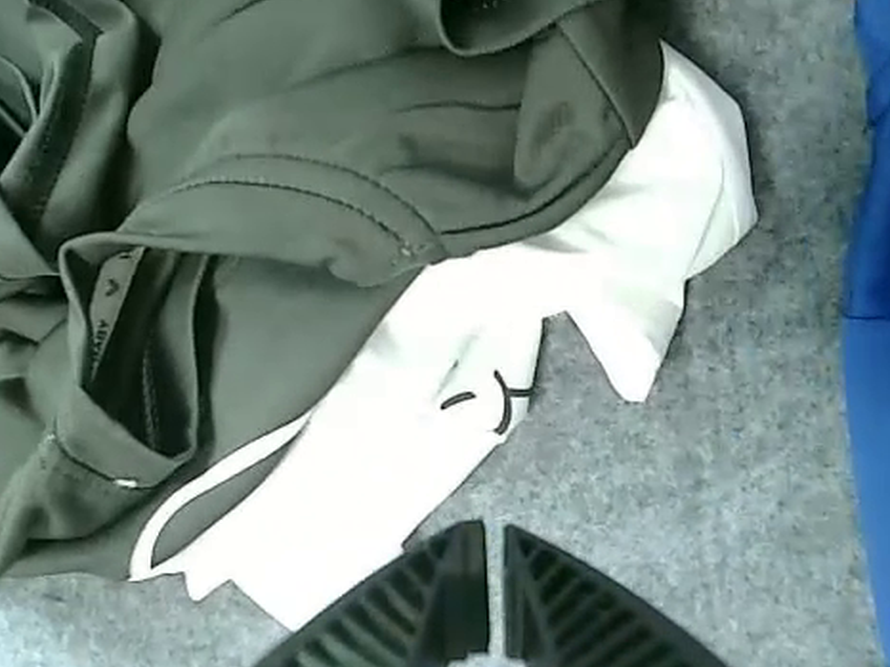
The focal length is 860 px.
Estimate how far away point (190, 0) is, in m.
0.226
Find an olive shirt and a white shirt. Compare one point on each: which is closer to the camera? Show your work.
Olive shirt: at (275, 190), depth ≈ 19.2 cm
White shirt: at (428, 419), depth ≈ 22.6 cm
Compare the depths: 19.2 < 22.6
Answer: olive shirt
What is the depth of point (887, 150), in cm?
20.4
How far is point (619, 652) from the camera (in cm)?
10.3
